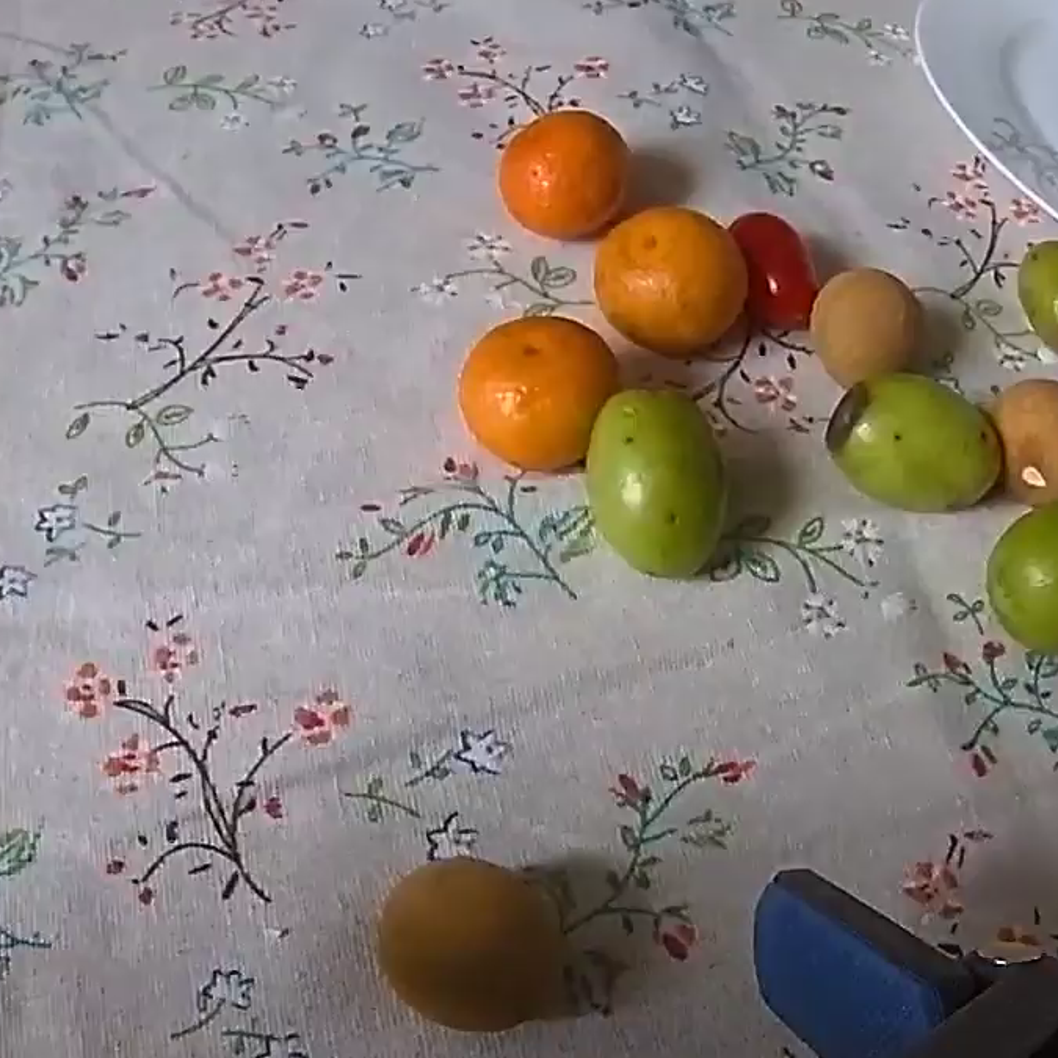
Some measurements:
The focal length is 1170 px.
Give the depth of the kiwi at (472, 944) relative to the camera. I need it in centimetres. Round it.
17 centimetres.

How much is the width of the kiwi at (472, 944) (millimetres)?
Roughly 29 millimetres.

